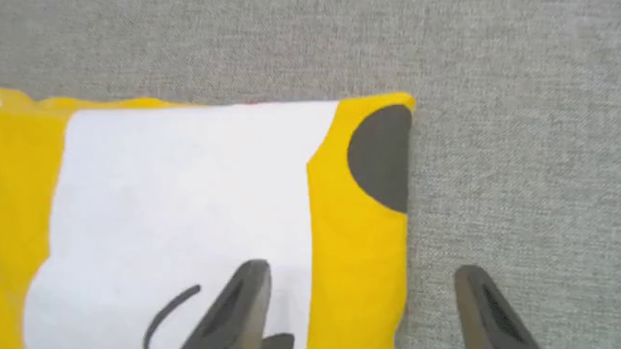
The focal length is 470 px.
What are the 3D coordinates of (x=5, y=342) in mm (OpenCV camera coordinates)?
(-92, 51, 140)

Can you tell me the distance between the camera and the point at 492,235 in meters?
0.126

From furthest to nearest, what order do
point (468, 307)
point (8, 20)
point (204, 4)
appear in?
point (8, 20) → point (204, 4) → point (468, 307)

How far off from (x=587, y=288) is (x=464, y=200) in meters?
0.040

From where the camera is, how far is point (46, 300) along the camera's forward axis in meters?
0.137

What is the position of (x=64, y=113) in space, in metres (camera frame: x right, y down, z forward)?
(-0.078, -0.019, 0.156)

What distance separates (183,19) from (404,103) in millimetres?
92

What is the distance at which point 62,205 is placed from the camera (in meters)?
0.146

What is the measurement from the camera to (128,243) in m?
0.139

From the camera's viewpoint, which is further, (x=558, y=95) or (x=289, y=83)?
(x=289, y=83)

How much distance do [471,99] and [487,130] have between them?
0.035 ft

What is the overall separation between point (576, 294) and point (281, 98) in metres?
0.106

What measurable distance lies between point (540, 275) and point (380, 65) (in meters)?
0.080

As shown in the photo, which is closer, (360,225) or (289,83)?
(360,225)

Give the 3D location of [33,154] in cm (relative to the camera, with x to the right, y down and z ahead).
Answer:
(-8.6, -0.6, 15.1)

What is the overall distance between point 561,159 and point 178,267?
0.369 ft

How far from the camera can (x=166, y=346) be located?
5.01 inches

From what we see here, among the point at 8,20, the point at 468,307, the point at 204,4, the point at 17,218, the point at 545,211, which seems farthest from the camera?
the point at 8,20

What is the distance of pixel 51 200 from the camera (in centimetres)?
14.7

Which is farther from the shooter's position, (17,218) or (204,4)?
(204,4)

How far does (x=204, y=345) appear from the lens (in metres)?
0.080

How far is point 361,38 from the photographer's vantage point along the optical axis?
15.8 centimetres

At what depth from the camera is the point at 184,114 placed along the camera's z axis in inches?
5.89
